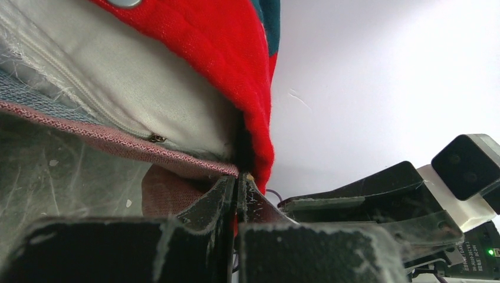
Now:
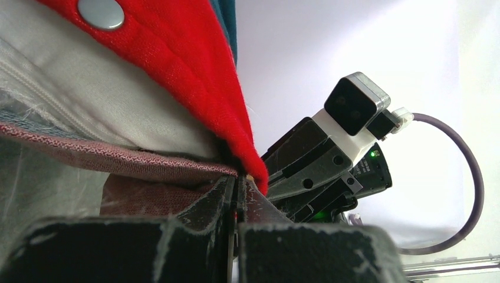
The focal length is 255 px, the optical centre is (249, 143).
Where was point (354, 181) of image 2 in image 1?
moved
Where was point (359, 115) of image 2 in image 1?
moved
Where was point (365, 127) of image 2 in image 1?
moved
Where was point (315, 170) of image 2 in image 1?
moved
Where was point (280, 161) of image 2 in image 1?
moved
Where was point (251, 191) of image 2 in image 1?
on the gripper
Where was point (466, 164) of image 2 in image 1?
out of view
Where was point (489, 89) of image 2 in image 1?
out of view
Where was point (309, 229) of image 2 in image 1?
on the gripper
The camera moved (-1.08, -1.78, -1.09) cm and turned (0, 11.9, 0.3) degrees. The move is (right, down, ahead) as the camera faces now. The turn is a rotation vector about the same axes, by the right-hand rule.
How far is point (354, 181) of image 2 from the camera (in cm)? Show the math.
Same point in image 1: it moved, so can't triangulate
Depth ~ 22.0 cm
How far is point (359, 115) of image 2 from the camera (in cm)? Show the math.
Same point in image 1: it moved, so can't triangulate
Depth ~ 21.8 cm
